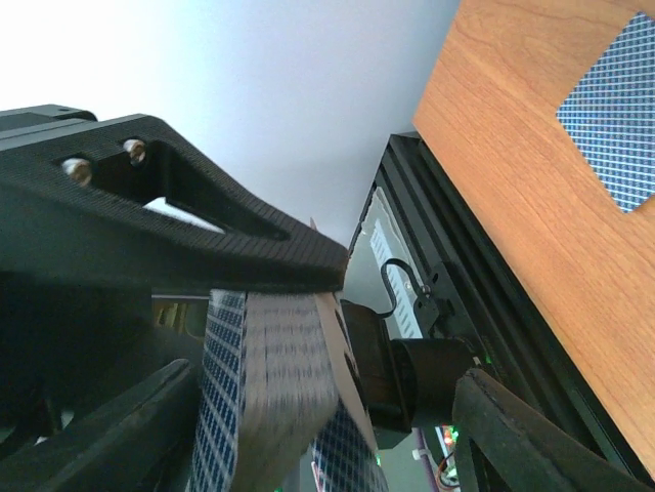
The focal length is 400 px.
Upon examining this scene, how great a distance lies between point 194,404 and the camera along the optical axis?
9.1 cm

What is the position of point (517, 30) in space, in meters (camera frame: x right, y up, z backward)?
(0.135, 0.153, -0.282)

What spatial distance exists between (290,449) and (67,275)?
0.182 ft

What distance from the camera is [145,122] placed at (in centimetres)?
11.3

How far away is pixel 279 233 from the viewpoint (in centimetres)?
9.8

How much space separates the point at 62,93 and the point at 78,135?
0.410m

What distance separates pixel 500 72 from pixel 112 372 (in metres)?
0.310

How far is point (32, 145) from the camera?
0.268 ft

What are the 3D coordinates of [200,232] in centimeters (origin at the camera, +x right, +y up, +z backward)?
(-2.7, 0.3, -8.5)

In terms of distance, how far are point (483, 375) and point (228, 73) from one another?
1.387ft

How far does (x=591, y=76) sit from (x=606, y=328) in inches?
5.46

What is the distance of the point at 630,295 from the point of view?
193 millimetres

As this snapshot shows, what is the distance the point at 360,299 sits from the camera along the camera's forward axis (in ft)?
1.798

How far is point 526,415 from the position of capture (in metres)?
0.068

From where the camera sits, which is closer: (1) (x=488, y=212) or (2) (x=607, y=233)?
(2) (x=607, y=233)

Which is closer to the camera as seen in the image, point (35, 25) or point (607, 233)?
point (607, 233)

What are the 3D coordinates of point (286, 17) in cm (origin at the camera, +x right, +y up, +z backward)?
(-4.2, 22.5, -39.5)

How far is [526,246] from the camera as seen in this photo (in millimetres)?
261

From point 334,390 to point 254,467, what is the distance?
17mm

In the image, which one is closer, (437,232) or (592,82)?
(592,82)

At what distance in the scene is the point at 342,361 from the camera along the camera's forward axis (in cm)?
8.0

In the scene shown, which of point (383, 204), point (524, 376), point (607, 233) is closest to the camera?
point (607, 233)

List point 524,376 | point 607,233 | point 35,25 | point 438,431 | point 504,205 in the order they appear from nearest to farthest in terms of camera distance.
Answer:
point 607,233 < point 524,376 < point 504,205 < point 438,431 < point 35,25
